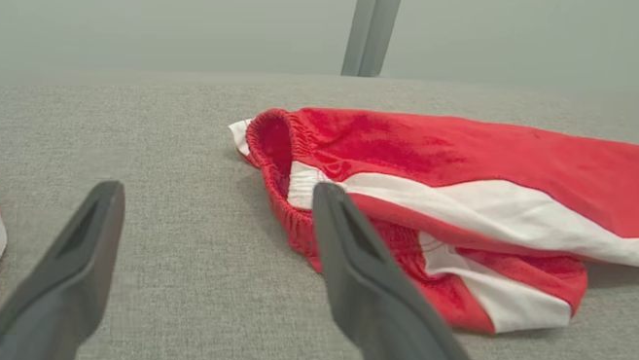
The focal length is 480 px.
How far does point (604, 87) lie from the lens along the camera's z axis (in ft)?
3.26

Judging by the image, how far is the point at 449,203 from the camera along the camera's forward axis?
0.24m

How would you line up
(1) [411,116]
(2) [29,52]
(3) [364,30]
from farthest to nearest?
(3) [364,30] > (2) [29,52] > (1) [411,116]

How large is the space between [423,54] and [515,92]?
1.196ft

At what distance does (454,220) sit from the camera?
23.5 centimetres

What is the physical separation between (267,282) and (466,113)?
0.28 metres

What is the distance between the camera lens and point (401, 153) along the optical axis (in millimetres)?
269

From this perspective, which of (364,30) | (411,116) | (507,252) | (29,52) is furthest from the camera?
(364,30)

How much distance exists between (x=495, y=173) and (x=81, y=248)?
0.22m

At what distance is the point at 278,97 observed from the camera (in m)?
0.42

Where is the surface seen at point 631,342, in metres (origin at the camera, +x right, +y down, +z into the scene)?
(0.146, 0.077, 0.261)

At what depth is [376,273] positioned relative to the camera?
83mm

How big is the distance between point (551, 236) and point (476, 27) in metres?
0.69

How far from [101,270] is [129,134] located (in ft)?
0.87

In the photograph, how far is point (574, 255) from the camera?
26.1cm

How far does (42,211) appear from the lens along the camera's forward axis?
0.24m

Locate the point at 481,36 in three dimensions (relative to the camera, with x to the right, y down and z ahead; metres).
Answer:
(0.267, -0.242, 0.869)

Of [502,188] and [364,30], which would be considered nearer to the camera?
[502,188]

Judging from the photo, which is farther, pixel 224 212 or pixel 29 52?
pixel 29 52

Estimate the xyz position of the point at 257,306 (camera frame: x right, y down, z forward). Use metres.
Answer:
(-0.028, 0.060, 0.226)

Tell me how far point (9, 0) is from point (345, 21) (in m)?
0.52

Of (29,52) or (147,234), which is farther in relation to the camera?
(29,52)

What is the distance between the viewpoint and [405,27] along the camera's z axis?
825mm
